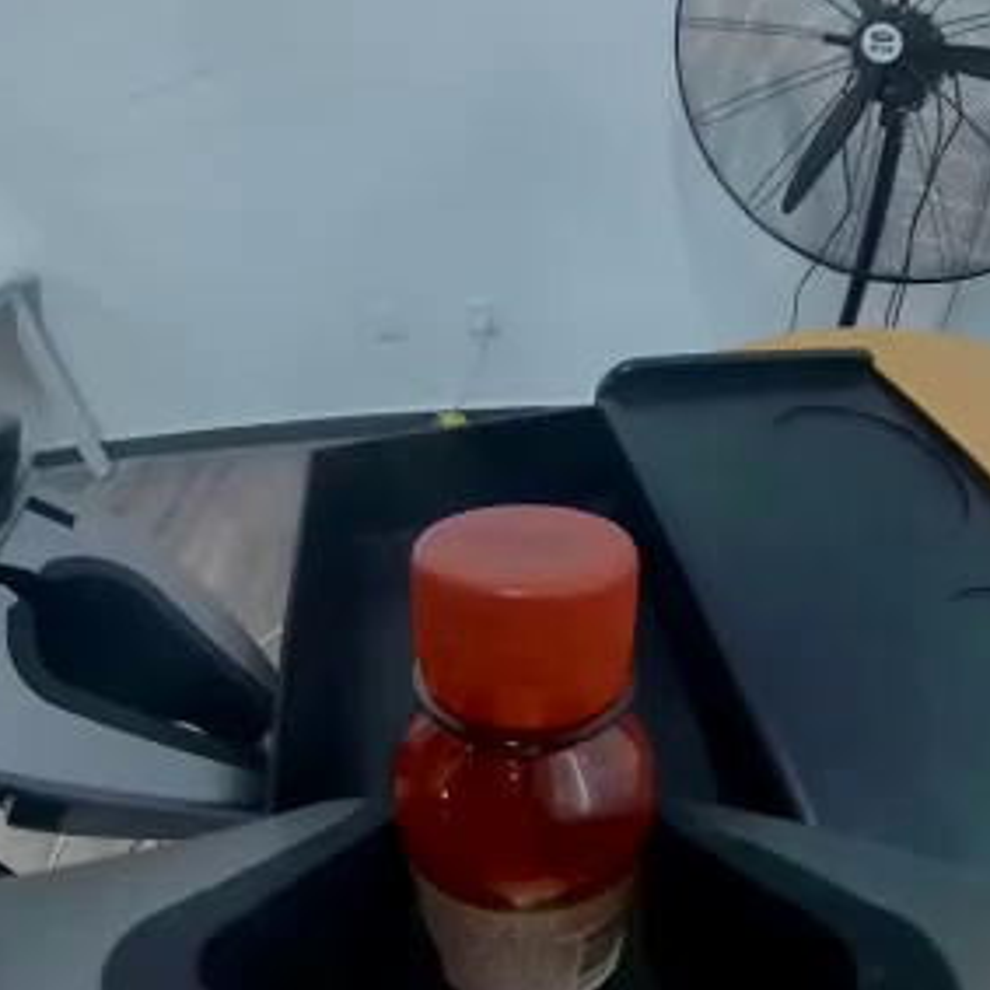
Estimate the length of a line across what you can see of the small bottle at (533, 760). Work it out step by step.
Real size ≈ 4.0 cm
Edges: (397, 760), (652, 760)
Size in the image = 652 − 397 = 255 px
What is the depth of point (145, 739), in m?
0.111
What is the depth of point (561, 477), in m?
0.239
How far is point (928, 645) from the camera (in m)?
0.126
